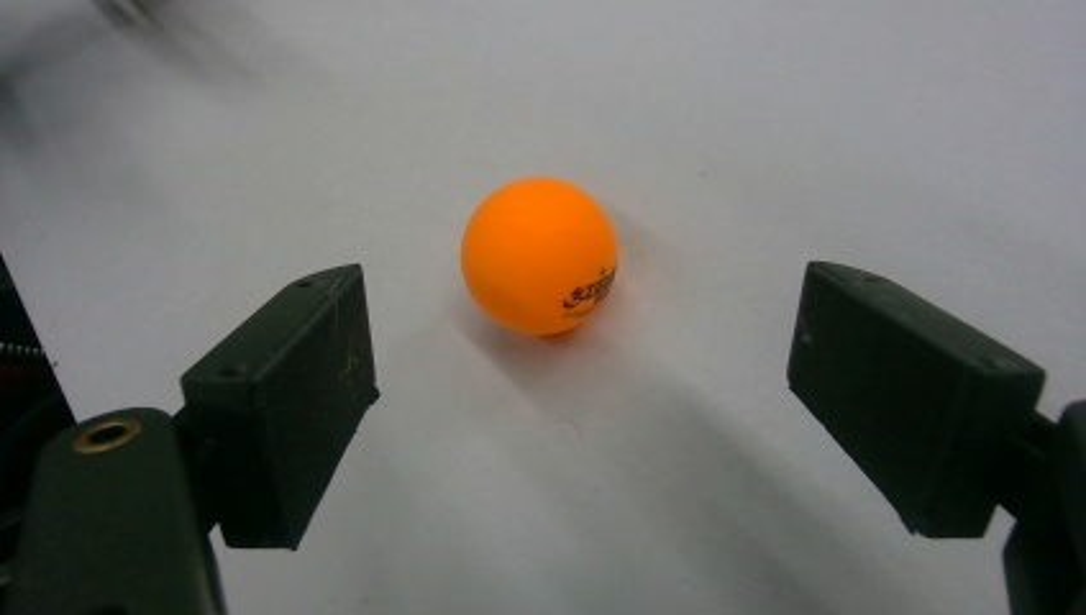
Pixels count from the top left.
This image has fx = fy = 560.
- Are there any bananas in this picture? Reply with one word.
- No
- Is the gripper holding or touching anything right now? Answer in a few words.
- No, nothing
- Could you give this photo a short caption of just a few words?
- Orange ball between open gripper jaws
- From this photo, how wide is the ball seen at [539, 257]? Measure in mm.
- ~38 mm
